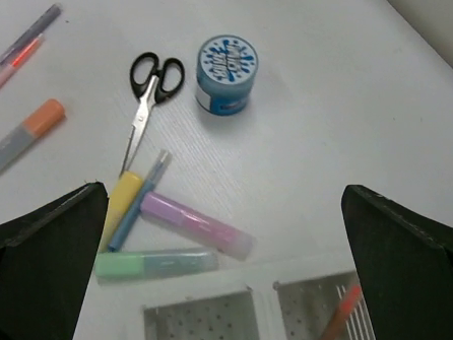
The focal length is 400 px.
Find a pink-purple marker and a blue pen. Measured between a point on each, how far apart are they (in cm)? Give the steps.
Pink-purple marker: pixel (201, 228), depth ≈ 40.1 cm
Blue pen: pixel (118, 240), depth ≈ 39.5 cm
Offset in the image plane ≈ 8.3 cm
Depth offset = 40.1 - 39.5 = 0.6 cm
Distance = √(offset in the image plane² + depth offset²) = √(8.3² + 0.6²) = 8.3 cm
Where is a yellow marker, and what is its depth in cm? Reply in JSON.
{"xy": [129, 184], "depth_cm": 40.8}
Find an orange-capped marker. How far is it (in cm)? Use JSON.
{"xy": [50, 113], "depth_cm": 43.2}
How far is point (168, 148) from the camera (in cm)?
44.5
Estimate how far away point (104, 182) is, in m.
0.425
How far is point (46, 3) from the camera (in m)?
0.506
